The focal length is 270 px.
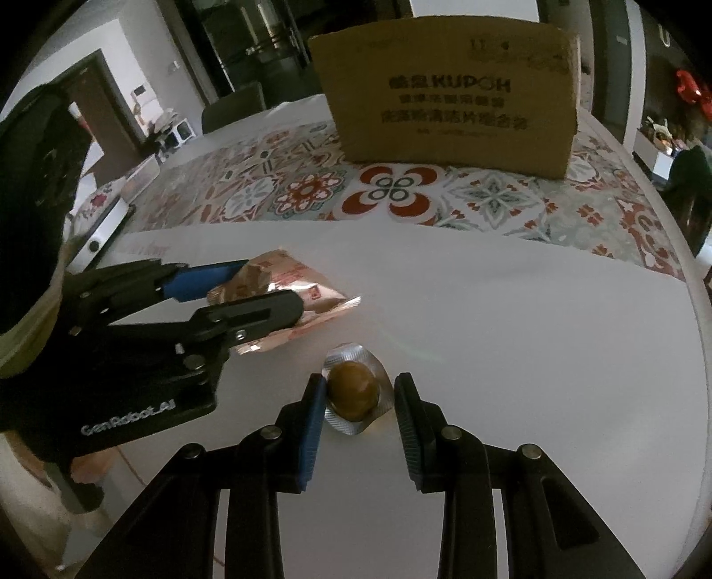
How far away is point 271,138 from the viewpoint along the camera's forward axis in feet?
1.415

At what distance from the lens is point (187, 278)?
0.419ft

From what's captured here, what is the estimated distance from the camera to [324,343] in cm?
15.9

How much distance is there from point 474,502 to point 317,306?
111 mm

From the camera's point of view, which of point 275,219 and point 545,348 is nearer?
point 545,348

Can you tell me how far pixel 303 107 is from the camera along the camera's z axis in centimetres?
54.2

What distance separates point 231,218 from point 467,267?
0.256 m

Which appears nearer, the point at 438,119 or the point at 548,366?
the point at 548,366

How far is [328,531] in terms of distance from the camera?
9.9cm

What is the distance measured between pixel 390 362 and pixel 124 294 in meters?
0.147

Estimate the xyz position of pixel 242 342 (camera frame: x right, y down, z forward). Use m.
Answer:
(-0.047, 0.014, 0.102)

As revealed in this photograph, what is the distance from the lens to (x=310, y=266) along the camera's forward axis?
19.7 cm

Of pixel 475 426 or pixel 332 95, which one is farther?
pixel 332 95

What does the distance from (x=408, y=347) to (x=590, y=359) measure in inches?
4.23

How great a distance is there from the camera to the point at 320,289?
135 millimetres

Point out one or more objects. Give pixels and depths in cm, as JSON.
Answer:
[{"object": "small foil-cupped sweet", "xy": [354, 392], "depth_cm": 11.2}]

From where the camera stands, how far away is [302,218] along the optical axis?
236 millimetres

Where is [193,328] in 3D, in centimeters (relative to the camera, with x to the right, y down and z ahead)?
(-5.7, 0.7, 8.2)
